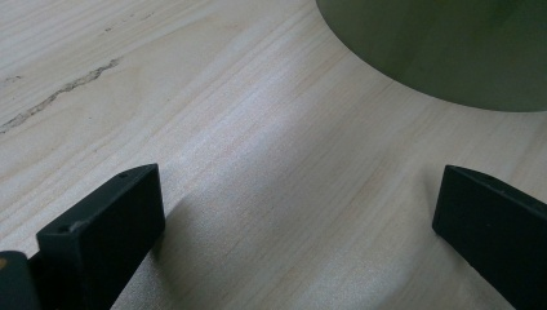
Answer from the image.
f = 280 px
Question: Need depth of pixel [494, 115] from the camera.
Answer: 11.6 centimetres

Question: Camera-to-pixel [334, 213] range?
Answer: 9.8 centimetres

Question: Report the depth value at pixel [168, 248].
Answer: 9.2 centimetres

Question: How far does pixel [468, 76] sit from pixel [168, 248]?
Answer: 12.6 centimetres

